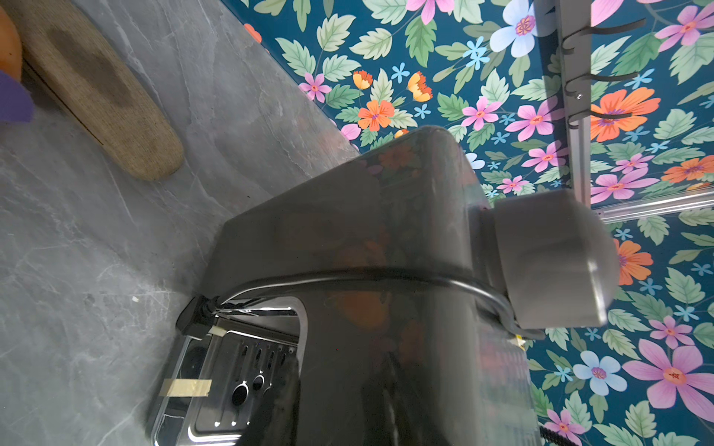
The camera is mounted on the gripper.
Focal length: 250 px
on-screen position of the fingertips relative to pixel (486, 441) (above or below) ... Above
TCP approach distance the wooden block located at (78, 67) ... 0.176 metres
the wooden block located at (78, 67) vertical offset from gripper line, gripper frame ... Up by 0.104 metres
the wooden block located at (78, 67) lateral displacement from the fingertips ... Left by 0.220 metres
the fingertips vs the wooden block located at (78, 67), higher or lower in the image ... Lower
